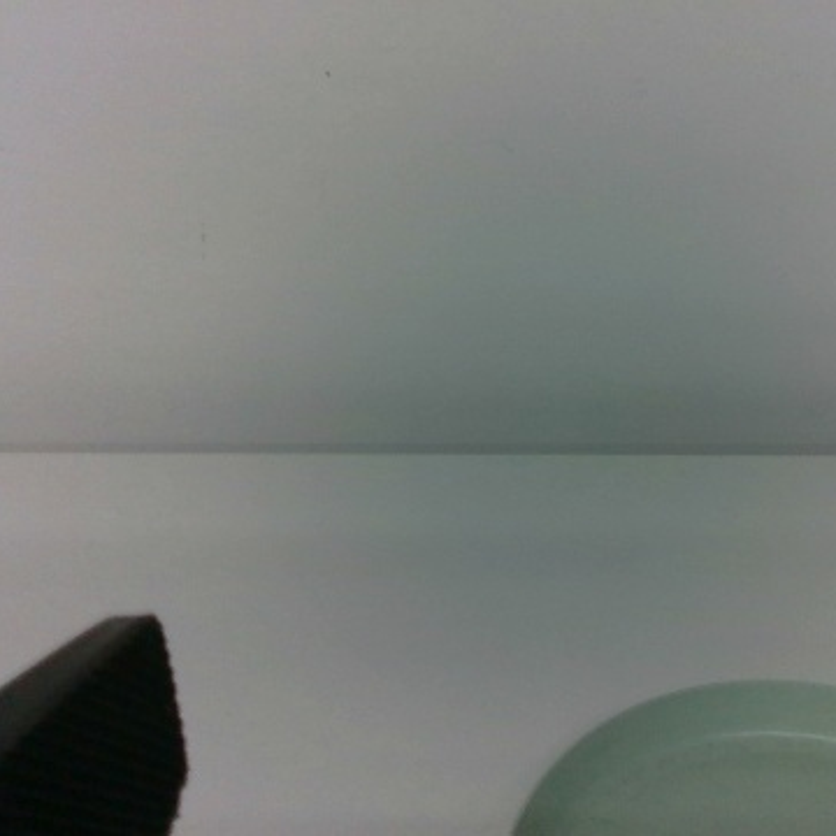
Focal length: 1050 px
Depth reading at the mint green bowl at column 744, row 758?
A) 23cm B) 68cm C) 40cm

C

Is the mint green bowl at column 744, row 758 found on the right side of the jaws from the camera's view?
A) No B) Yes

B

In the end effector's frame, where vertically is the mint green bowl at column 744, row 758 compared with the gripper's line of pointing?
A) up 18cm B) down 18cm

B

